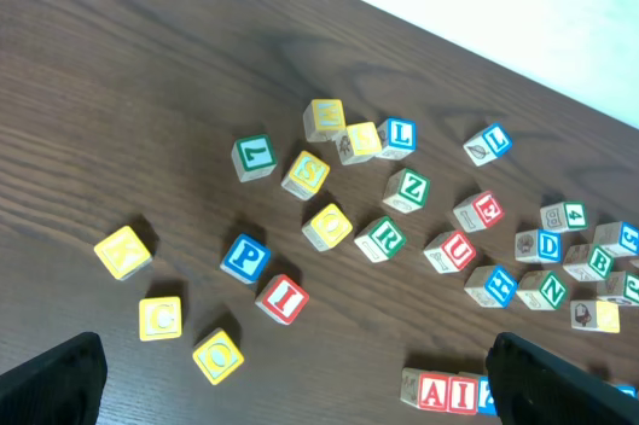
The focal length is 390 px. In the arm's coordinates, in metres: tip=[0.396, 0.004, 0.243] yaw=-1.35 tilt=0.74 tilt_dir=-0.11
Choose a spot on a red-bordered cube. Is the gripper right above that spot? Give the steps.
Red-bordered cube: at (283, 297)
Going straight down, the gripper lands at: (205, 324)
Offset right in the picture ≈ 0.058 m
Offset up in the picture ≈ 0.023 m
Picture right, in the arm's axes = (cos(yaw), sin(yaw)) = (cos(-1.35), sin(-1.35)) = (0.219, -0.976)
Picture up, in the arm's axes = (-sin(yaw), cos(yaw)) = (0.976, 0.219)
Move = offset right × picture right + offset up × picture up = 0.058 × (0.219, -0.976) + 0.023 × (0.976, 0.219) = (0.035, -0.052) m
New position = tip + move = (0.396, 0.004) + (0.035, -0.052) = (0.431, -0.048) m
Distance to move = √(0.035² + (-0.052)²) = 0.063 m
Lined up (within 0.02 m)? 0.063 ≥ 0.02, so no
